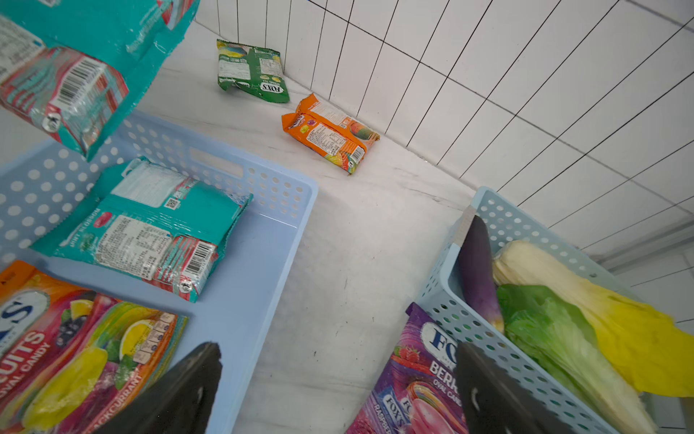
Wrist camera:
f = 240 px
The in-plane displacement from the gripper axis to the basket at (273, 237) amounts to 3.4 inches left and 3.1 inches down.
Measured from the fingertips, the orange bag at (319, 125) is 16.1 inches away.
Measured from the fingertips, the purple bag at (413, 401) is 8.2 inches away.
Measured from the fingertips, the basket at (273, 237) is 9.6 inches away.
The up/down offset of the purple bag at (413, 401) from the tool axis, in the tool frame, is 7.0 inches down.
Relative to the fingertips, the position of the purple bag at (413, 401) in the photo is lower.
